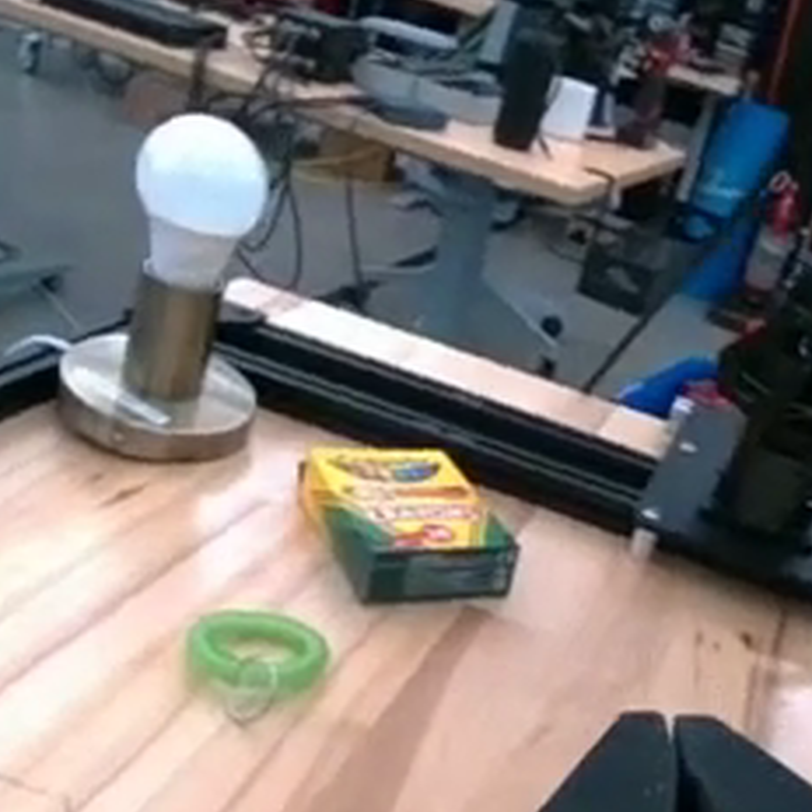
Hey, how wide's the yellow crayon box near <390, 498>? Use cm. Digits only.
8.3
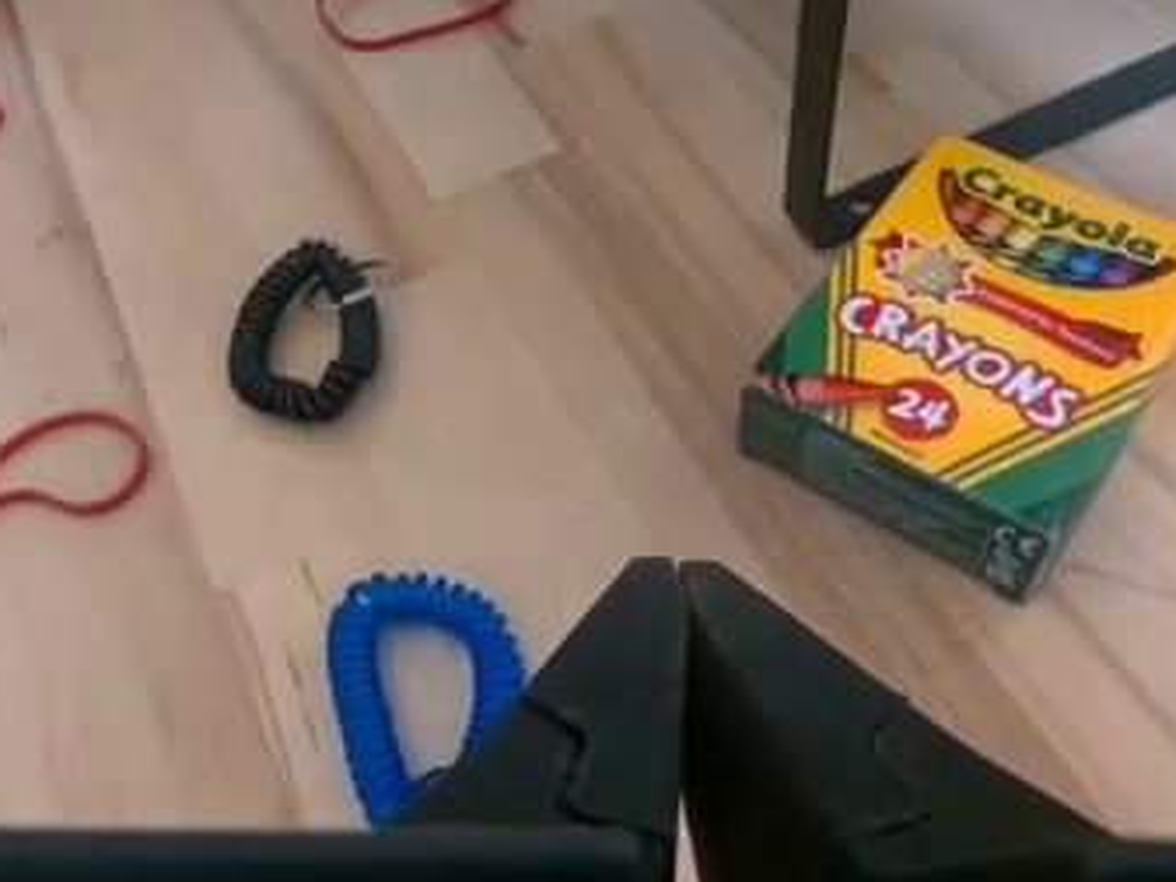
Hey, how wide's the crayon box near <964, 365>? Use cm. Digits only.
7.3
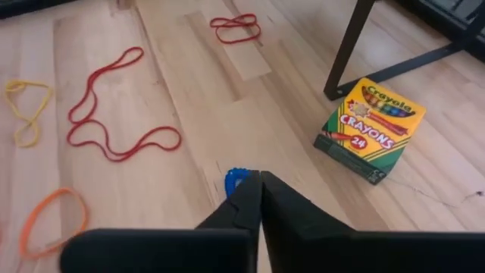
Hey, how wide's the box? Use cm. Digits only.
7.1
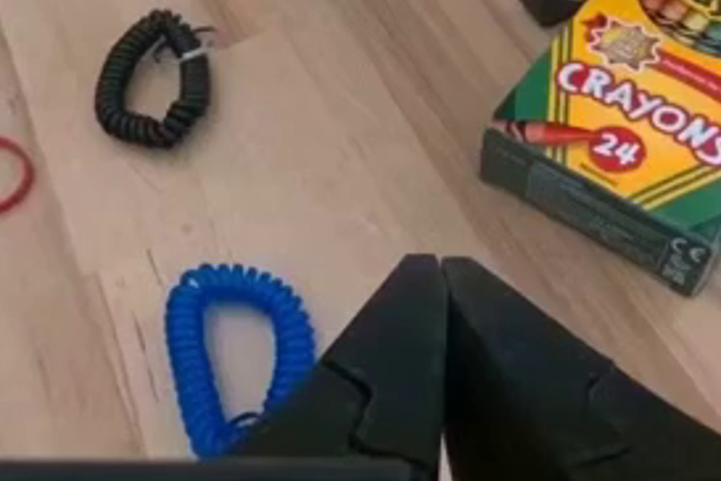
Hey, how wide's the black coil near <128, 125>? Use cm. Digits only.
3.9
